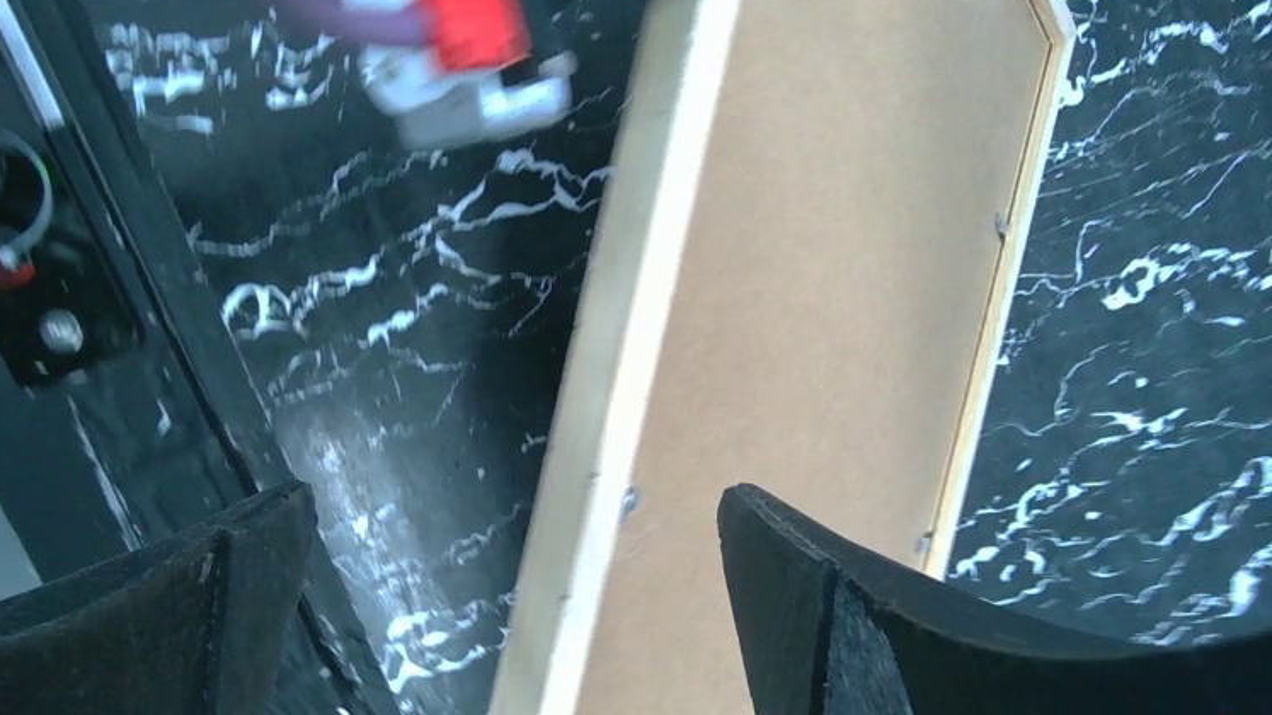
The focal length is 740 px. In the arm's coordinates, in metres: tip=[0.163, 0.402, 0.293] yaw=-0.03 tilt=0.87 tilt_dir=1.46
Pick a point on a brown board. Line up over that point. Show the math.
Brown board: at (838, 125)
Spot straight below the gripper: (483, 436)
Gap right in the image ≈ 0.130 m
Gap up in the image ≈ 0.123 m
Image right, in the arm's axes = (cos(yaw), sin(yaw)) = (cos(-0.03), sin(-0.03)) = (1.000, -0.030)
Image up, in the arm's axes = (-sin(yaw), cos(yaw)) = (0.030, 1.000)
Move = gap right × image right + gap up × image up = 0.130 × (1.000, -0.030) + 0.123 × (0.030, 1.000) = (0.134, 0.119) m
Target = tip + move = (0.163, 0.402) + (0.134, 0.119) = (0.297, 0.521) m
Length of the move = √(0.134² + 0.119²) = 0.179 m
Lined up before moving (within 0.02 m)? 0.179 ≥ 0.02, so no
